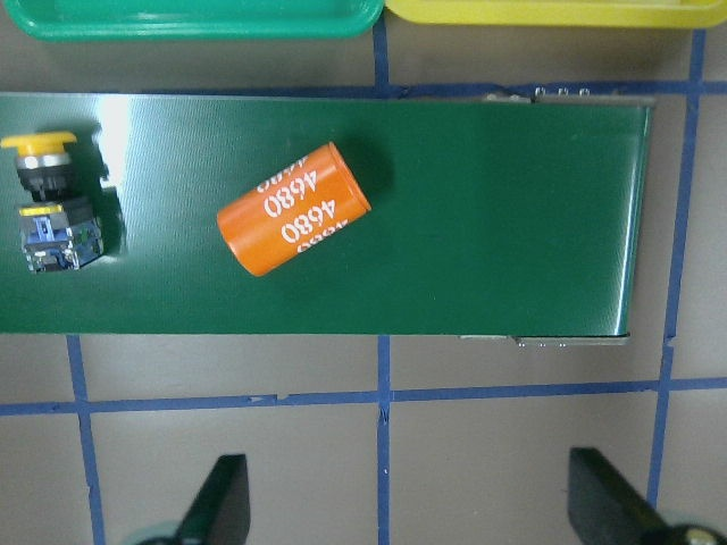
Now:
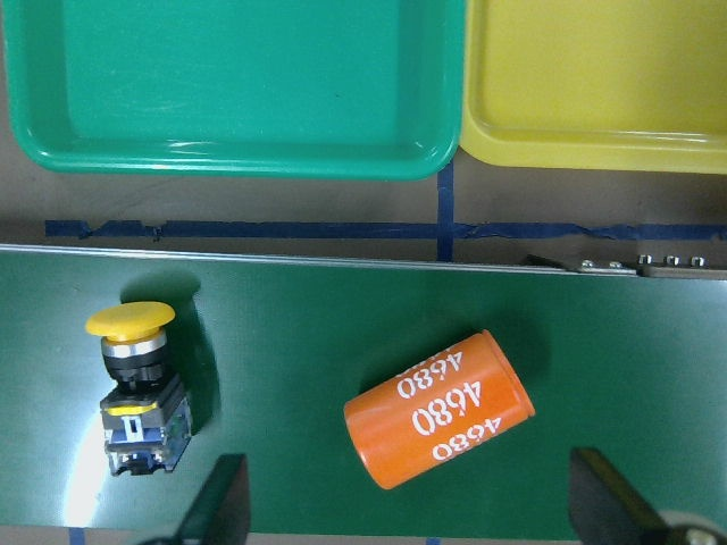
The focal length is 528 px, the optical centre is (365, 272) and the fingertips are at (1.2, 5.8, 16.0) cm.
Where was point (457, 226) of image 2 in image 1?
[391, 87]
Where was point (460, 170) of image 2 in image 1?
[394, 36]
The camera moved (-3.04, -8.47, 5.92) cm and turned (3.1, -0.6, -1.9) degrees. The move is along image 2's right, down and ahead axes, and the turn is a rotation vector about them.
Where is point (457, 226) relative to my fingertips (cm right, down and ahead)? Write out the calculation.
Same point in image 1: (391, 87)
Lens distortion: small
Corrected for the turn = (391, 87) rotated by (-3.1, 0.6, 1.9) degrees = (402, 119)
Parallax in y = 119 − 226 = -107 px
Pixels from centre = 119 − 272 = -153 px
Depth = (focal length × move down − pixels from centre × move ahead) ÷ parallax = (528 × (-8.47) − (-153) × 5.92) ÷ (-107) = (-4472.16 − (-905.76)) ÷ (-107) = -3566.4 ÷ (-107) = 33.3 cm
Right of the camera = (x − centre x) × depth ÷ focal length = (457 − 365) × 33.3 ÷ 528 = 5.8 cm
Down from the camera = (y − centre y) × depth ÷ focal length = (226 − 272) × 33.3 ÷ 528 = -2.9 cm
From the fingertips = (right, down, depth) − fingertips = (5.8, -2.9, 33.3) − (1.2, 5.8, 16.0) = (4.6, -8.7, 17.3) cm
Between the fingers? no
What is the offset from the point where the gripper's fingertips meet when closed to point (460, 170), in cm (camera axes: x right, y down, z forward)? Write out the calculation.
Same point in image 1: (394, 36)
Lens distortion: small
Corrected for the turn = (394, 36) rotated by (-3.1, 0.6, 1.9) degrees = (406, 70)
Parallax in y = 70 − 170 = -100 px
Pixels from centre = 70 − 272 = -202 px
Depth = (focal length × move down − pixels from centre × move ahead) ÷ parallax = (528 × (-8.47) − (-202) × 5.92) ÷ (-100) = (-4472.16 − (-1195.84)) ÷ (-100) = -3276.32 ÷ (-100) = 32.8 cm
Right of the camera = (x − centre x) × depth ÷ focal length = (460 − 365) × 32.8 ÷ 528 = 5.9 cm
Down from the camera = (y − centre y) × depth ÷ focal length = (170 − 272) × 32.8 ÷ 528 = -6.3 cm
From the fingertips = (right, down, depth) − fingertips = (5.9, -6.3, 32.8) − (1.2, 5.8, 16.0) = (4.7, -12.1, 16.8) cm
Between the fingers? no
